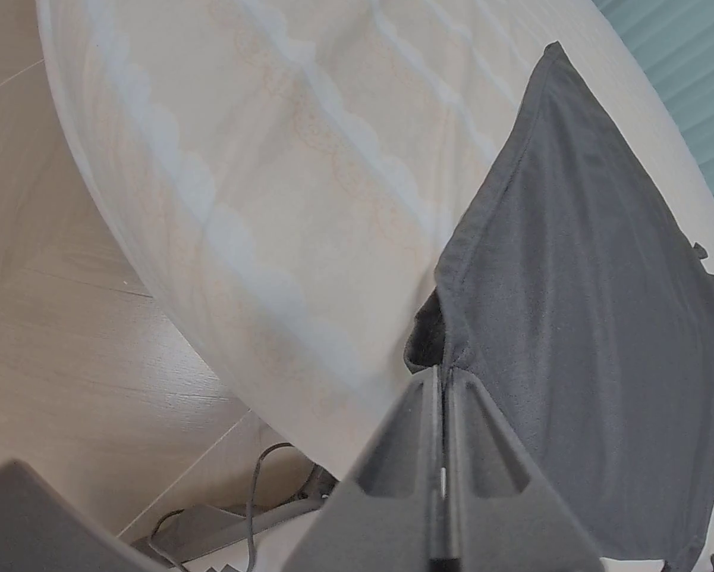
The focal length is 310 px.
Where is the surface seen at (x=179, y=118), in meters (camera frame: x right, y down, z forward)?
(-0.078, -0.064, 0.114)

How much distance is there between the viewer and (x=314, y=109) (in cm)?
13.2

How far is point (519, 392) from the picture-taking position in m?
0.143

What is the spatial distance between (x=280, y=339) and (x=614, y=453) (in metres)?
0.226

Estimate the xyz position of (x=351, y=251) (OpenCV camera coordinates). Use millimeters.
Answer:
(-3, -14, 131)

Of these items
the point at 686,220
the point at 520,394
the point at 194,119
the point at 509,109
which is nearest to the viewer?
the point at 194,119

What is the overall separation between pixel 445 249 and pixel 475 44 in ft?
0.636

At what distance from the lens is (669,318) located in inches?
8.93

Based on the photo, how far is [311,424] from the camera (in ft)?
0.453

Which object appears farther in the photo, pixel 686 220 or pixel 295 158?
pixel 686 220

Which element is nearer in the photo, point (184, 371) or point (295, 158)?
point (295, 158)

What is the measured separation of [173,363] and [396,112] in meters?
0.495

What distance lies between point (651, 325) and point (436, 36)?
0.325 metres

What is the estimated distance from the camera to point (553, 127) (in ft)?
0.669

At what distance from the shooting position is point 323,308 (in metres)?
0.126

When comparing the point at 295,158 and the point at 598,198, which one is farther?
the point at 598,198

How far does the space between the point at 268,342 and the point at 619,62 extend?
920mm

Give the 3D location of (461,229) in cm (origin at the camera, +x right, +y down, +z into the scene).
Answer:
(5.3, -2.8, 15.0)

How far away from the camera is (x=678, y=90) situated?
0.686 m

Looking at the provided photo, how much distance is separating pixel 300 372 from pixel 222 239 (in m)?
0.060

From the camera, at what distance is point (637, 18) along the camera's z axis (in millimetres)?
615

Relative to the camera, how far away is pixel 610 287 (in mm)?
194

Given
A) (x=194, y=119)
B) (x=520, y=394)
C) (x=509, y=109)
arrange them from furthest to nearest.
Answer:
(x=509, y=109), (x=520, y=394), (x=194, y=119)
